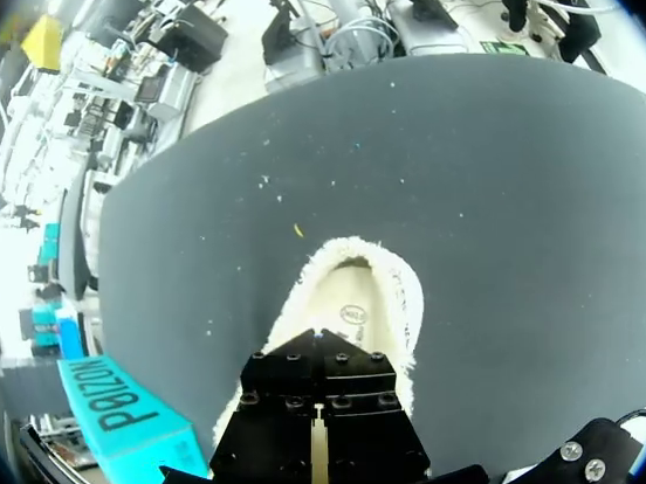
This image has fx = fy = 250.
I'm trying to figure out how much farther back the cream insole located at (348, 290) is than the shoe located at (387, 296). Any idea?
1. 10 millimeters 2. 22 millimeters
2
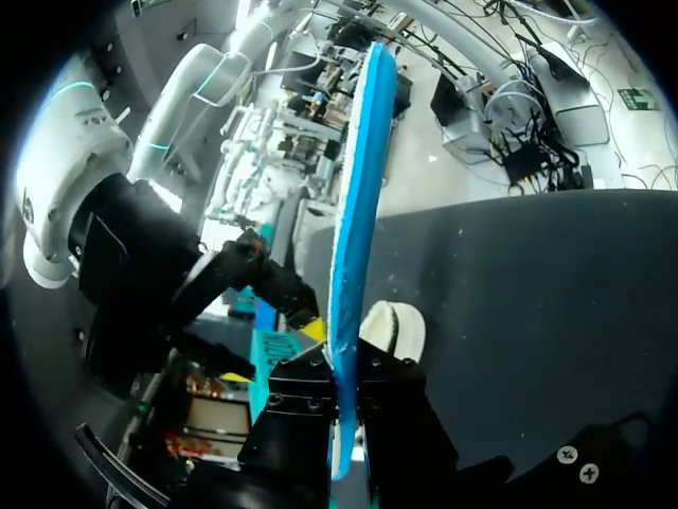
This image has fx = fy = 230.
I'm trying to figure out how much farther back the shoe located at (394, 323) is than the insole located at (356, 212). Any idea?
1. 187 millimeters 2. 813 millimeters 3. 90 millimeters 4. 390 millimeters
1
